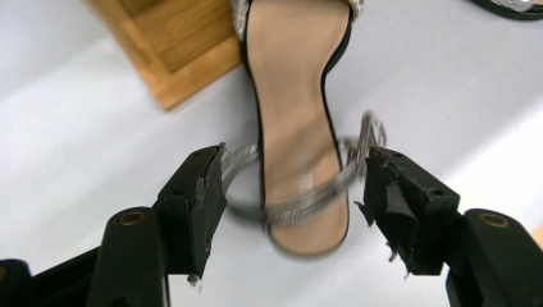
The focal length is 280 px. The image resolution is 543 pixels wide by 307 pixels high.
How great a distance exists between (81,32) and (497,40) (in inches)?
14.04

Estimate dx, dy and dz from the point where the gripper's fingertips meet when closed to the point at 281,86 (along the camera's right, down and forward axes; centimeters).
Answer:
(-0.2, -5.8, 9.7)

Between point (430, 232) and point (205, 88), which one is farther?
point (205, 88)

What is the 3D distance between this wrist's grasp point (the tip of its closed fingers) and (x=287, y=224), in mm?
86

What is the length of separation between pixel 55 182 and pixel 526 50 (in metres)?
0.408

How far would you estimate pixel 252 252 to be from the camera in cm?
21.1

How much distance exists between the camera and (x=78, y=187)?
209mm

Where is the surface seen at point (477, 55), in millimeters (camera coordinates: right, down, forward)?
(180, -86, 242)

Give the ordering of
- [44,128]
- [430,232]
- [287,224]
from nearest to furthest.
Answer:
[430,232] → [287,224] → [44,128]

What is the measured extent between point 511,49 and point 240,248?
29.1cm

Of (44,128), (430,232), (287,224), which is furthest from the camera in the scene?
(44,128)

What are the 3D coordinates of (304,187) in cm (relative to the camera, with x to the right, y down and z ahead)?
(2.3, 2.4, 19.6)

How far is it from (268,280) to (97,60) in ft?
0.722

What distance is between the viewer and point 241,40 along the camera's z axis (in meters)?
0.220

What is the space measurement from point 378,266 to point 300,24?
200 millimetres

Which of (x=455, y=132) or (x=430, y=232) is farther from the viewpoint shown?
(x=455, y=132)

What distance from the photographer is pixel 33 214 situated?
205mm

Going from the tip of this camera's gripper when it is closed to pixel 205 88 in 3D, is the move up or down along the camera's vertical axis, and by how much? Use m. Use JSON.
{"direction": "up", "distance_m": 0.060}

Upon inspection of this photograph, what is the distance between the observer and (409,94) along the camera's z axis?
234 millimetres

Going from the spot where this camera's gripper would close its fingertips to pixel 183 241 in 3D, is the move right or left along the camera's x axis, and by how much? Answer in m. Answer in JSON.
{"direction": "left", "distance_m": 0.032}

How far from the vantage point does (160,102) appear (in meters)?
0.212

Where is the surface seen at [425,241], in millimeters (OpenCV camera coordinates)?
(40, 23, 73)

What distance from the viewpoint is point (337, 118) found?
0.749ft

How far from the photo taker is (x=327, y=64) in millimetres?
220

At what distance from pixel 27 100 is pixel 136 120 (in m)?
0.086

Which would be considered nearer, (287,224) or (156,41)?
(287,224)

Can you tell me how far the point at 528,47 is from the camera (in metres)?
0.246
